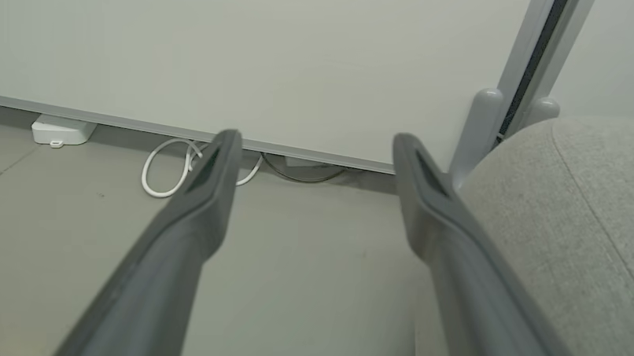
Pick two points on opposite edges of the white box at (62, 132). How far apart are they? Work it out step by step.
Physical span ~ 10.1 cm
Endpoints: (31, 127), (89, 137)
Span in the image = sqrt((89 - 31)**2 + (137 - 127)**2) = 59 px
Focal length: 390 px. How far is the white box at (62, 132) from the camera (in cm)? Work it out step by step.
Depth = focal length * physical span / span in the image = 390 * 10.1 / 59 = 66.8 cm
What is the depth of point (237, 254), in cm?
55.4
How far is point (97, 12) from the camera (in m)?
0.573
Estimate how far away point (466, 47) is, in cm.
53.2
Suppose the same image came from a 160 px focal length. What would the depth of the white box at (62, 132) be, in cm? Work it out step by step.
Depth = focal length * physical span / span in the image = 160 * 10.1 / 59 = 27.4 cm
